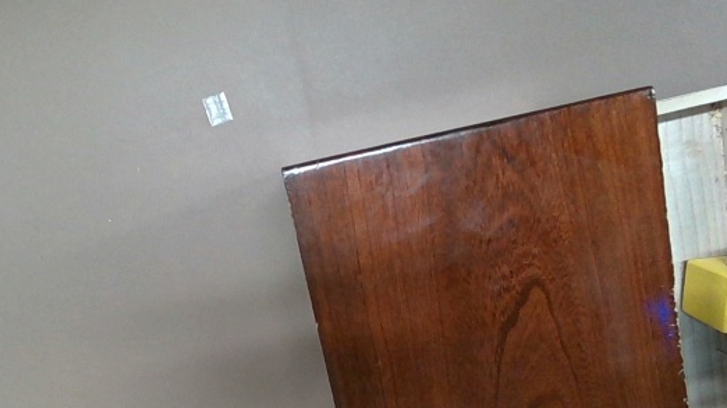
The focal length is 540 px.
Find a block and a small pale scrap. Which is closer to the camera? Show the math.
Block: at (715, 295), depth ≈ 43.5 cm
Small pale scrap: at (217, 107), depth ≈ 56.0 cm
Comparison: 43.5 < 56.0
Answer: block
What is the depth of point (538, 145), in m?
0.364
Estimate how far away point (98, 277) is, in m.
0.590
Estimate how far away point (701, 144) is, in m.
0.455
